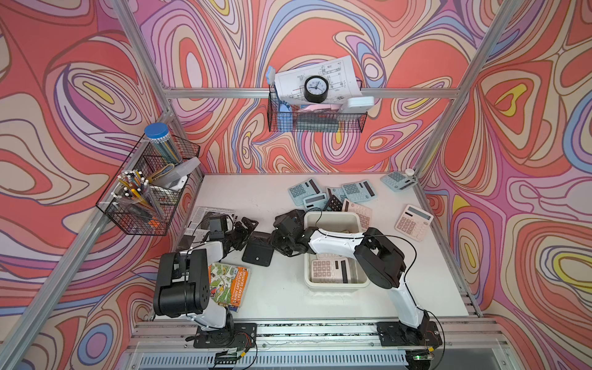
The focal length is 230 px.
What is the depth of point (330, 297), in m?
0.835
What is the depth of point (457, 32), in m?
0.778
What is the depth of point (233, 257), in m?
0.923
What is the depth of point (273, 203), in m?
1.113
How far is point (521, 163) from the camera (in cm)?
67.3
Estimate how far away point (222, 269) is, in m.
0.833
